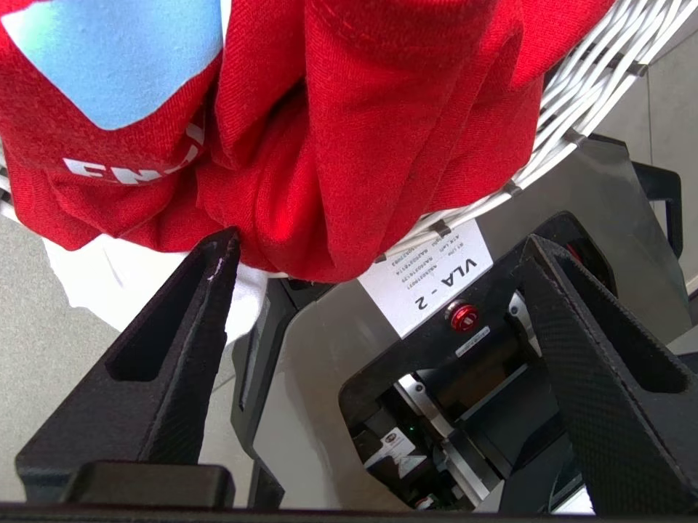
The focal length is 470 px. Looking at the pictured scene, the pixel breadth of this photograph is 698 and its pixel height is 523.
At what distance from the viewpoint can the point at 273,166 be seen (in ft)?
0.35

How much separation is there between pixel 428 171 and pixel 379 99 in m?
0.04

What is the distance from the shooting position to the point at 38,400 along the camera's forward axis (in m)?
0.55

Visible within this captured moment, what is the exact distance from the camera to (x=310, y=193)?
0.354 ft

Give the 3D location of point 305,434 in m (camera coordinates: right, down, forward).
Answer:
(-0.039, 0.147, 0.397)

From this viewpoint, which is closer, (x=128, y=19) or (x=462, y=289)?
(x=128, y=19)

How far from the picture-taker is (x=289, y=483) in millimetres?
430

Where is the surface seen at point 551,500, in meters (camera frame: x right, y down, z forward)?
(0.119, 0.141, 0.276)

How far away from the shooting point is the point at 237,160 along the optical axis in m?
0.10

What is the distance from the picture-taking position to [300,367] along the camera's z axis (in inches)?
13.79

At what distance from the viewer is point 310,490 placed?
0.44 metres

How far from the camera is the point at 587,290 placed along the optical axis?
0.10 meters

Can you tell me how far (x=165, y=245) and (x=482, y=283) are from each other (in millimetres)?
300

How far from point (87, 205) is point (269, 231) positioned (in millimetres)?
48

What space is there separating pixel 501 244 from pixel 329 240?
0.972ft

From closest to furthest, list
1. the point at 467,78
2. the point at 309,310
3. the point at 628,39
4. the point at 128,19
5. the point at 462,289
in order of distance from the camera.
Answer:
the point at 128,19
the point at 467,78
the point at 628,39
the point at 309,310
the point at 462,289

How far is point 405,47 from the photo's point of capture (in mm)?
67

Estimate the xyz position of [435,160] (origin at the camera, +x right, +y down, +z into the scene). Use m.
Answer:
(0.019, -0.023, 0.109)

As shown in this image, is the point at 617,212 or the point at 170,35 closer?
the point at 170,35

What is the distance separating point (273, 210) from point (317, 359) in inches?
10.07

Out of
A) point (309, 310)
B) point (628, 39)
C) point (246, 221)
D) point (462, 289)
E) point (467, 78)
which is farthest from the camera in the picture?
point (462, 289)

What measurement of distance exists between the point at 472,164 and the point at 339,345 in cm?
24.5

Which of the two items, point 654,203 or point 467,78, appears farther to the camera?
point 654,203
